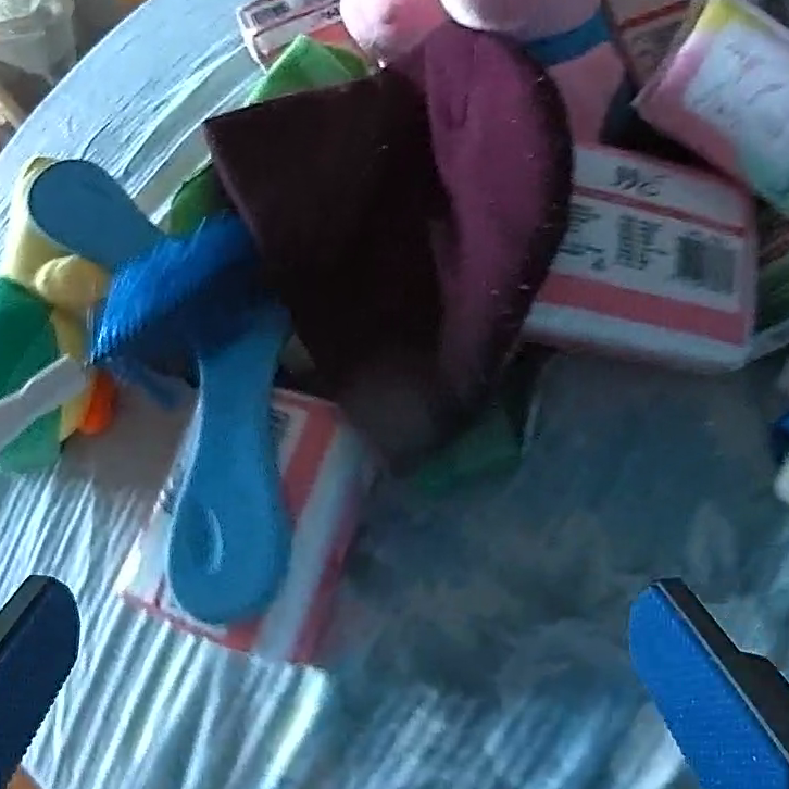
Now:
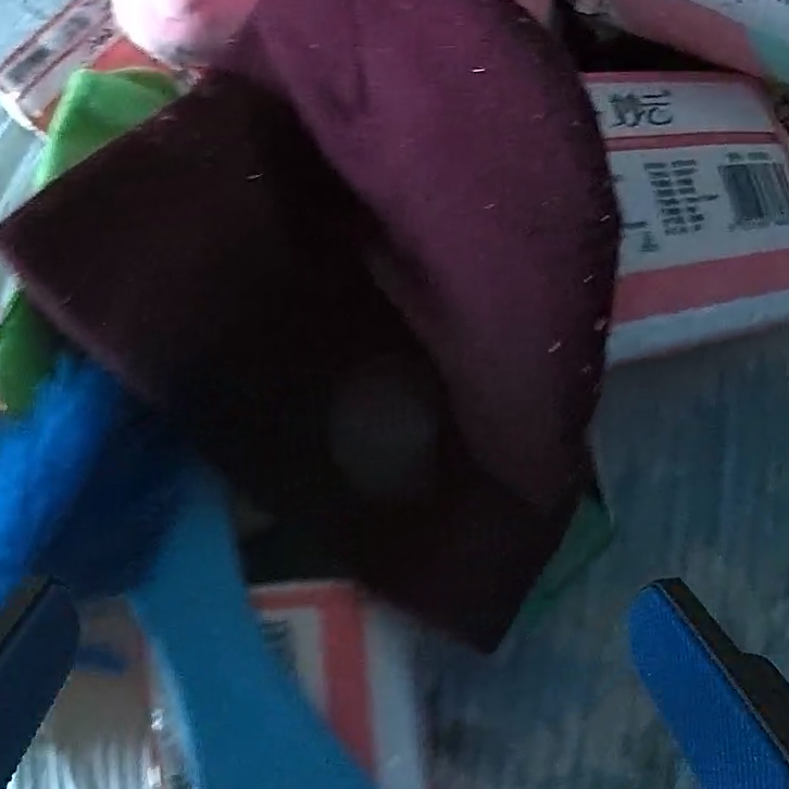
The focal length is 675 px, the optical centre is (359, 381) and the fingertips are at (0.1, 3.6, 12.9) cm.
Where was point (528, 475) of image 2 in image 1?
[463, 383]
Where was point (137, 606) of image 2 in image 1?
[202, 367]
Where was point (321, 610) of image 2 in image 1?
[310, 414]
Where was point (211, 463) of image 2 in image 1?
[285, 306]
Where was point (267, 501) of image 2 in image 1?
[311, 346]
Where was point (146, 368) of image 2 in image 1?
[268, 234]
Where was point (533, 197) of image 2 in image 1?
[512, 206]
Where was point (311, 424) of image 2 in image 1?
[352, 302]
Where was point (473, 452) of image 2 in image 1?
[437, 353]
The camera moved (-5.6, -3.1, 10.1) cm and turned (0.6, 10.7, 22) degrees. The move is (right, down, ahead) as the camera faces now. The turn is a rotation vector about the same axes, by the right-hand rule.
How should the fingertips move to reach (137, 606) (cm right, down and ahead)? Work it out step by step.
In image 1: (202, 367)
Lens distortion: too large to triangulate
Estimated depth ~ 18.3 cm
Right of the camera ~ -6.5 cm
Down from the camera ~ 6.6 cm
From the fingertips = (right, down, depth) - fingertips = (-6.5, 6.6, 18.3) - (0.1, 3.6, 12.9) = (-6.6, 3.0, 5.4) cm
Would the fingertips close on that exact spot? no
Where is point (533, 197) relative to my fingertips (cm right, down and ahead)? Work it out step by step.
In image 1: (512, 206)
Lens distortion: small
Corrected for the turn = (512, 206) rotated by (-0.6, -10.7, -22) degrees = (313, 196)
Shift in x = 313 - 533 = -220 px
Pixels from centre = 313 - 359 = -46 px
Depth = (focal length * move right - pixels from centre * move ahead) / shift = (675 * (-5.6) - (-46) * 10.1) / (-220) = (-3780 - (-464.6)) / (-220) = -3315.4 / (-220) = 15.1 cm
Right of the camera ~ 4.1 cm
Down from the camera ~ -4.3 cm
From the fingertips = (right, down, depth) - fingertips = (4.1, -4.3, 15.1) - (0.1, 3.6, 12.9) = (4.0, -7.9, 2.2) cm
Would the fingertips close on that exact spot? no
